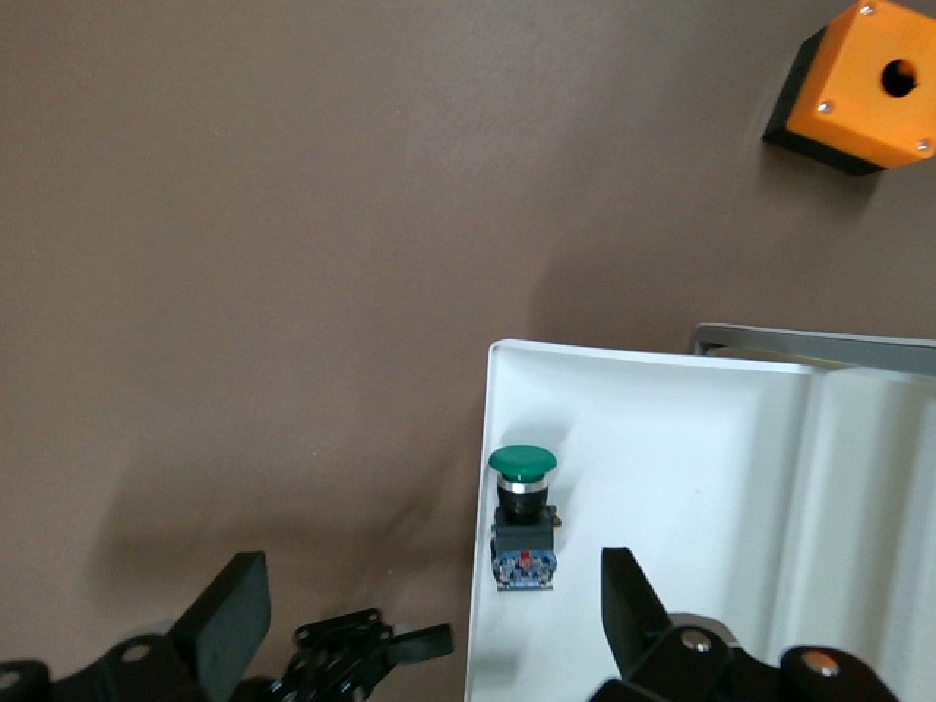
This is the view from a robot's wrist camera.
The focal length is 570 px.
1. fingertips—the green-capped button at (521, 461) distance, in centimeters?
16 centimeters
